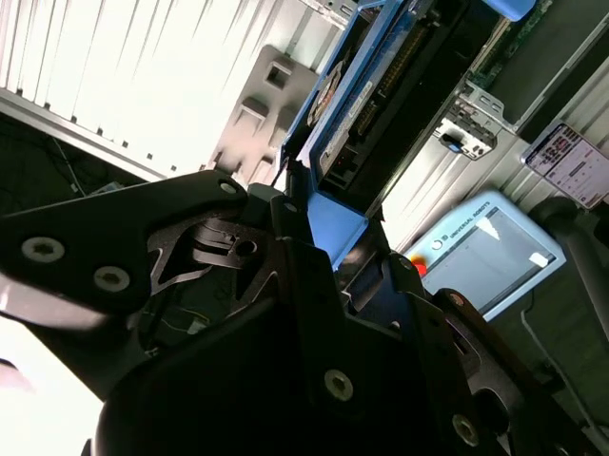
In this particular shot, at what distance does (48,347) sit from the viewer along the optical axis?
2.38 inches

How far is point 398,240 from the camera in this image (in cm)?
65.6

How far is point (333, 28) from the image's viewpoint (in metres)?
0.498

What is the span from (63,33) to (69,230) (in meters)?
0.579

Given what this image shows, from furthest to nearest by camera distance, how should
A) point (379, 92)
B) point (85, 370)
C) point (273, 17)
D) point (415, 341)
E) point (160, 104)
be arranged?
1. point (160, 104)
2. point (273, 17)
3. point (379, 92)
4. point (415, 341)
5. point (85, 370)

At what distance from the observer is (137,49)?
0.513 m

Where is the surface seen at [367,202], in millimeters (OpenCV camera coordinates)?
(24, -9, 141)

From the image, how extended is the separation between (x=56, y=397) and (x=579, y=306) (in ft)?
7.173

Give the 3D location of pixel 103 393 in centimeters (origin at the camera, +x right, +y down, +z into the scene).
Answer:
(-3.2, 2.7, 5.9)

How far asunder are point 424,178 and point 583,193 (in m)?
0.259

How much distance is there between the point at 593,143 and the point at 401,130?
0.607 meters

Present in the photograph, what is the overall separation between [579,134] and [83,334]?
0.681m

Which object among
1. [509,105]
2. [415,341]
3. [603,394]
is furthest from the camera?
[603,394]

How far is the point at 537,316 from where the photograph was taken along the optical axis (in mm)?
1796

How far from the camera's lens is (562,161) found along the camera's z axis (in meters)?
0.572

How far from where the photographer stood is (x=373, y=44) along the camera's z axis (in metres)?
0.140

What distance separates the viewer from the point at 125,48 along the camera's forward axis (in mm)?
513

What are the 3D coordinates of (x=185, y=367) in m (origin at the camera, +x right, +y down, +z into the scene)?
(-0.020, 0.024, 0.063)

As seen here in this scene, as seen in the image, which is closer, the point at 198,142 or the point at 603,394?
the point at 198,142

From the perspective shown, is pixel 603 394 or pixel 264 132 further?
pixel 603 394

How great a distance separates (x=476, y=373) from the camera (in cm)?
10.5

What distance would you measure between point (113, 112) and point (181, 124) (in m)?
0.100

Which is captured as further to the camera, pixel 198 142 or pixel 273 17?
pixel 198 142
